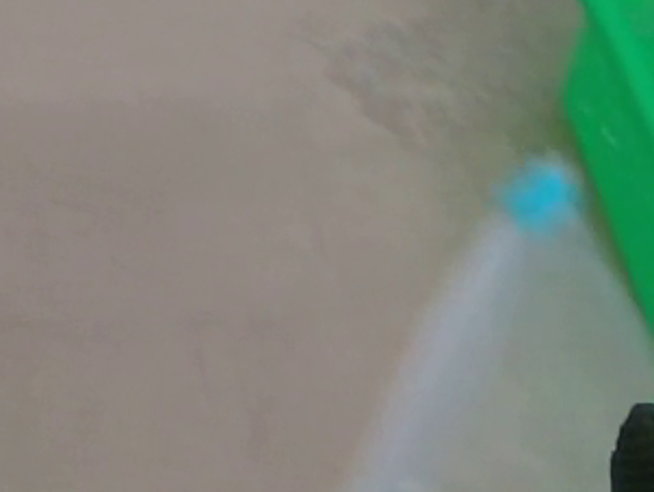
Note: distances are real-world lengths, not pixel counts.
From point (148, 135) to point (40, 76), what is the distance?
6.3cm

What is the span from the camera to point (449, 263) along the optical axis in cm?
38.6

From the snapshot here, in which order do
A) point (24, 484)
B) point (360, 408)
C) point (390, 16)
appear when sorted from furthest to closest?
point (390, 16) → point (360, 408) → point (24, 484)

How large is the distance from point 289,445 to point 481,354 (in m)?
0.09

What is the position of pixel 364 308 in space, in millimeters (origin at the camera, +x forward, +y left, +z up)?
(367, -15, -26)

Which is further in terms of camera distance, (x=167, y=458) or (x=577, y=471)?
(x=577, y=471)

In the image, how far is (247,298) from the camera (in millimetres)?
358

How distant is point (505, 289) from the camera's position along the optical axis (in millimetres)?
386

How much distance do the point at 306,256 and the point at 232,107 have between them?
0.284ft

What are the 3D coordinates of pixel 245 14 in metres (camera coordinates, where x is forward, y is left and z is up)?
(0.438, 0.043, 0.123)

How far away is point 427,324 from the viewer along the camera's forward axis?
0.37 metres

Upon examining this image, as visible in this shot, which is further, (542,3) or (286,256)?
(542,3)

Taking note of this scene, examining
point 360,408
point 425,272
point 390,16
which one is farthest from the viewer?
point 390,16

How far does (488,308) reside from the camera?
379 millimetres

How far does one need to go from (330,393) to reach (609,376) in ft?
0.40

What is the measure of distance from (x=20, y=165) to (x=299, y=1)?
0.582 ft

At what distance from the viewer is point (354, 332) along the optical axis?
0.36 meters

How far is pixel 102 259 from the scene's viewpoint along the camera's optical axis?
35.3 cm

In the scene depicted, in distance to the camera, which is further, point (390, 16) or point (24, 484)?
point (390, 16)

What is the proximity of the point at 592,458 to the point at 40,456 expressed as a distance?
0.21 metres

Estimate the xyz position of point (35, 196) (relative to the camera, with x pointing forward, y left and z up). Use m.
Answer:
(0.361, 0.128, 0.022)

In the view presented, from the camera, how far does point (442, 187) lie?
0.41 m

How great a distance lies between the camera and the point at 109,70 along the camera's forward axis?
40.2cm
